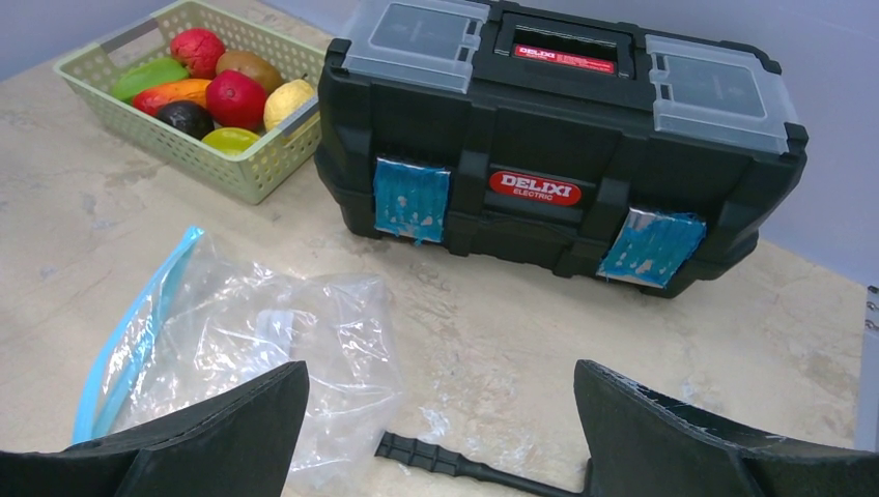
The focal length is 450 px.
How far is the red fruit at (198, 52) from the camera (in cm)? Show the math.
True span ≈ 5.9 cm
Edge pixels: (185, 65), (216, 36)
Apparent span = √((216 − 185)² + (65 − 36)²) = 42 px
Depth = focal length × true span / apparent span = 450 × 5.9 / 42 = 63.2 cm
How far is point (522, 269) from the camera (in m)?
0.510
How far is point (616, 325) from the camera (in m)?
0.479
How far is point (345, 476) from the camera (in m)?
0.378
